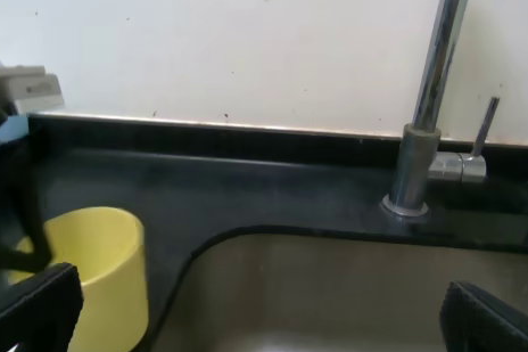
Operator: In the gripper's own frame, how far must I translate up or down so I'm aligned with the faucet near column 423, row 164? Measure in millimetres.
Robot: The up/down move of the end effector in its own frame that lines it up with the faucet near column 423, row 164 is 103mm down.
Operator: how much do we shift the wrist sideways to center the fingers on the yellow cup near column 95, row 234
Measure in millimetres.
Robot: To line the gripper up with the yellow cup near column 95, row 234, it needs to move 120mm to the left.
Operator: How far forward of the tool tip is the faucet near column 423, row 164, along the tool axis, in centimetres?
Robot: In the pointing direction, the distance still to close between the jaws and the faucet near column 423, row 164 is 26.0cm.
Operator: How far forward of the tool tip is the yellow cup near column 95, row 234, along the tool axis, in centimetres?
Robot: The approach depth from the fingertips to the yellow cup near column 95, row 234 is about 13.5cm.
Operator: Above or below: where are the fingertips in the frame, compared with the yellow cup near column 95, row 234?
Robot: In the frame, the fingertips are below the yellow cup near column 95, row 234.
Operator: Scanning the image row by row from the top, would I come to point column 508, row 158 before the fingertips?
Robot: Yes.
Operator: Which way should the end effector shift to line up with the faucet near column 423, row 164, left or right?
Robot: The faucet near column 423, row 164 is positioned to the gripper's right.
